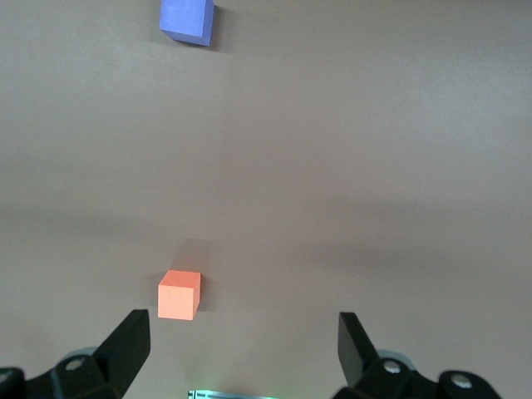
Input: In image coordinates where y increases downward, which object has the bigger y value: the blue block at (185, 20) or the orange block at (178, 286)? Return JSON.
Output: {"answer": "the orange block"}
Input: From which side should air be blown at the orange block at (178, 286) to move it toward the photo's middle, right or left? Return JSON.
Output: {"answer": "left"}
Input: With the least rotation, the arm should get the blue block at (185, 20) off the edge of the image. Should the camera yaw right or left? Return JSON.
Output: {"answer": "right"}
